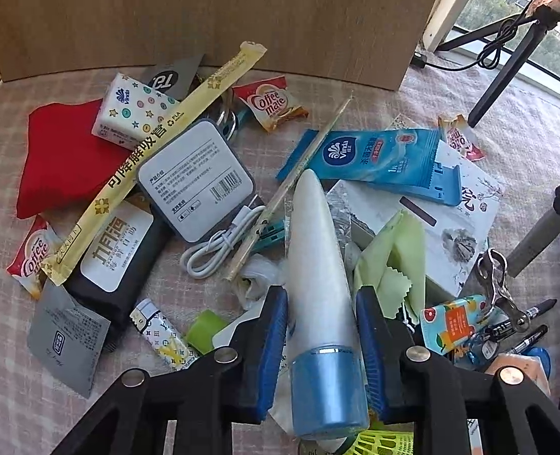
Point (353, 95) — depth? 30.0 centimetres
What's the depth to the blue cap at (328, 395)? 9.0 centimetres
Less than 9 centimetres between the lens and point (155, 232)? no
I want to know how far point (378, 117) is from the camera. 29.3 centimetres
How much distance separates the camera from point (549, 291)? 23.9 centimetres
Work out whether point (103, 20) or point (445, 104) is the more distant one. point (445, 104)
distance camera point (531, 7) 19.2 centimetres
